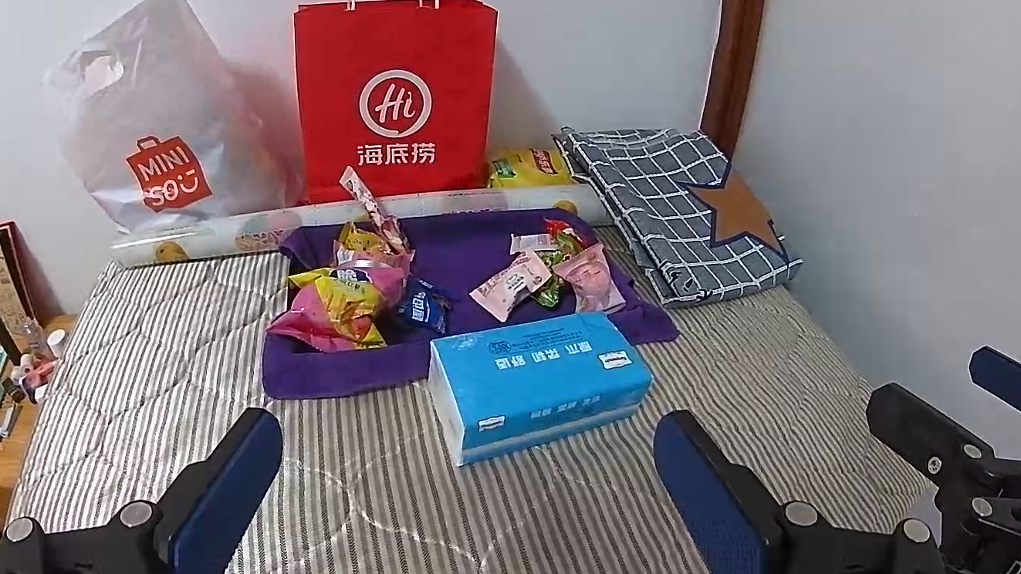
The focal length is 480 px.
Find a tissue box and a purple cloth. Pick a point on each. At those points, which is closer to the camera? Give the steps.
Tissue box: pixel (525, 384), depth ≈ 33.0 cm
Purple cloth: pixel (461, 248), depth ≈ 55.5 cm
Depths: 33.0 < 55.5
Closer: tissue box
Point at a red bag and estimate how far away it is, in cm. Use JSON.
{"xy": [392, 78], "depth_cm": 50.5}
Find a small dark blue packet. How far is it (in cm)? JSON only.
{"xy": [422, 304], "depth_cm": 43.9}
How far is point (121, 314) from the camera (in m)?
0.431
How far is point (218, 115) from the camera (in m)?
0.446
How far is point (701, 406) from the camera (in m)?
0.394
